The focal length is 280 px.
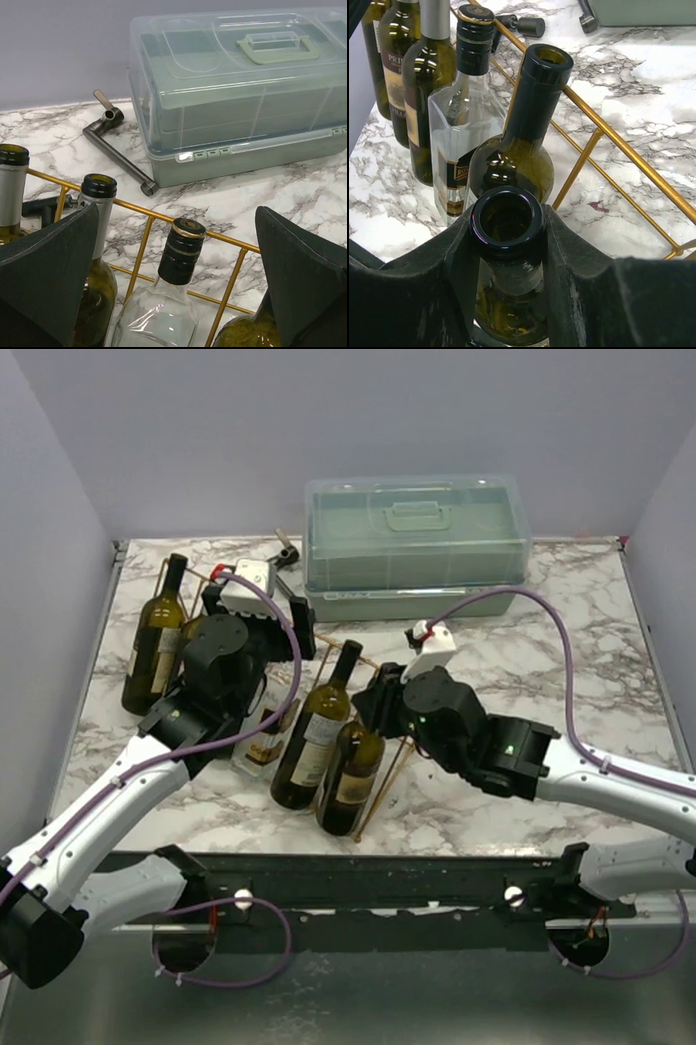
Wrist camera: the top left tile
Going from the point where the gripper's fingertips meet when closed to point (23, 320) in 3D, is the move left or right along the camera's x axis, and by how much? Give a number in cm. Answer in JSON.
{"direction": "left", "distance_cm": 4.5}

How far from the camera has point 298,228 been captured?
108 mm

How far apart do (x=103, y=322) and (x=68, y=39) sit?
0.47 m

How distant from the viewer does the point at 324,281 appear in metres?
0.07

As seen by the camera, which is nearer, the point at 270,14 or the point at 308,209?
the point at 270,14

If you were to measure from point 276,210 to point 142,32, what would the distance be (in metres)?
0.36

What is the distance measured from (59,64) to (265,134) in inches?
15.95

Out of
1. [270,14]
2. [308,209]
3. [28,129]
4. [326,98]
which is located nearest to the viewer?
[326,98]

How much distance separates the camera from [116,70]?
584 mm

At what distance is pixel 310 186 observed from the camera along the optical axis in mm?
524

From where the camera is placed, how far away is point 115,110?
0.56 meters

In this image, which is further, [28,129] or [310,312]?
[28,129]

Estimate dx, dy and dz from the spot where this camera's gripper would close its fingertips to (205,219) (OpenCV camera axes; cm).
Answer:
(5.3, 5.7, 32.6)

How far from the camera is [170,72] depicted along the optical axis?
0.36 m

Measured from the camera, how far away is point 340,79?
38.8cm

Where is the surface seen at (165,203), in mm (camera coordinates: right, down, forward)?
(-13, 52, 490)

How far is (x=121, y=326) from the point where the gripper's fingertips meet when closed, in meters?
0.14

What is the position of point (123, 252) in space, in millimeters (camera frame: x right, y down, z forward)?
(-77, 122, 439)

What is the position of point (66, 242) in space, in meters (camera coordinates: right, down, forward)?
(-0.041, 0.027, 0.111)

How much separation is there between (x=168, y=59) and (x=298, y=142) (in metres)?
0.24

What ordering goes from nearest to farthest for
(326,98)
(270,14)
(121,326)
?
(121,326) → (326,98) → (270,14)

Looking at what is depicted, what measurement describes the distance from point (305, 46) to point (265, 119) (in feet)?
0.43

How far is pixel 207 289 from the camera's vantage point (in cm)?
41.1

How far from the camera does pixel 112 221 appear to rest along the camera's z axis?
0.47m

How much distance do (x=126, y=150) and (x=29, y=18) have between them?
0.27 metres

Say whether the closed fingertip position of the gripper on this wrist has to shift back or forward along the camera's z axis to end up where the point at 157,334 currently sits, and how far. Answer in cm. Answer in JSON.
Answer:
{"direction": "forward", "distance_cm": 7.1}

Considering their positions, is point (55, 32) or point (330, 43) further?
point (55, 32)
